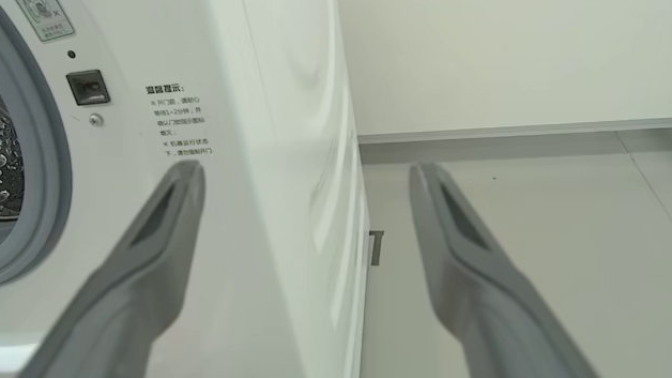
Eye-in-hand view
| viewer distance to the spot at (131, 162) | 30.6 centimetres |
| the spot at (620, 287) depth estimate | 70.1 centimetres |
| camera range to the spot at (466, 159) | 101.0 centimetres |
| estimated depth of the spot at (528, 3) | 79.3 centimetres |
| farther item, the spot at (553, 46) vs the spot at (225, 310) | The spot at (553, 46) |
